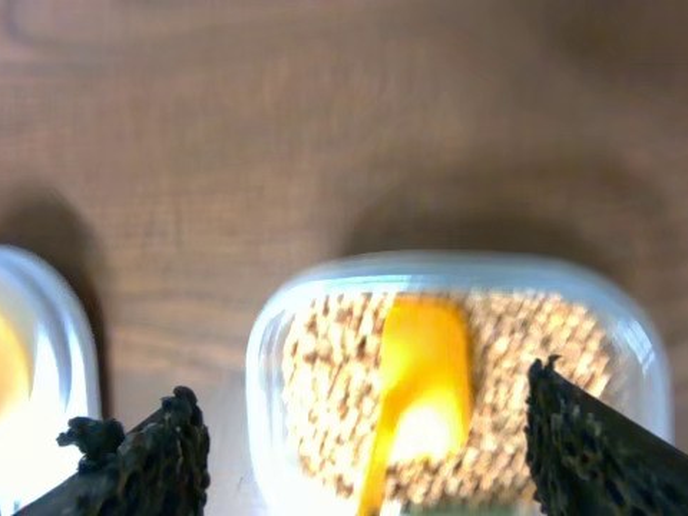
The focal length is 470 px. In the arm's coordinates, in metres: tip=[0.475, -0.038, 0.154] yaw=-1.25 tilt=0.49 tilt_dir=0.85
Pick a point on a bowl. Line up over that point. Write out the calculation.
Bowl: pixel (400, 271)
Spot straight below the gripper: (408, 345)
Gap right in the picture ≈ -0.004 m
Gap up in the picture ≈ 0.028 m
Picture right, in the arm's axes = (cos(yaw), sin(yaw)) = (cos(-1.25), sin(-1.25)) = (0.315, -0.949)
Picture up, in the arm's axes = (-sin(yaw), cos(yaw)) = (0.949, 0.315)
Move = gap right · picture right + gap up · picture up = -0.004 · (0.315, -0.949) + 0.028 · (0.949, 0.315) = (0.025, 0.013) m
New position = tip + move = (0.475, -0.038) + (0.025, 0.013) = (0.500, -0.025) m
Length of the move = √(0.025² + 0.013²) = 0.028 m
Lined up already (within 0.02 m)? 0.028 ≥ 0.02, so no
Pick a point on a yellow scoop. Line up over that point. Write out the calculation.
Yellow scoop: pixel (426, 396)
Spot straight below the gripper: (408, 345)
Gap right in the picture ≈ 0.008 m
Gap up in the picture ≈ -0.017 m
Picture right, in the arm's axes = (cos(yaw), sin(yaw)) = (cos(-1.25), sin(-1.25)) = (0.315, -0.949)
Picture up, in the arm's axes = (-sin(yaw), cos(yaw)) = (0.949, 0.315)
Move = gap right · picture right + gap up · picture up = 0.008 · (0.315, -0.949) + (-0.017) · (0.949, 0.315) = (-0.014, -0.013) m
New position = tip + move = (0.475, -0.038) + (-0.014, -0.013) = (0.461, -0.051) m
Length of the move = √((-0.014)² + (-0.013)²) = 0.019 m
Lined up already (within 0.02 m)? 0.019 < 0.02, so yes
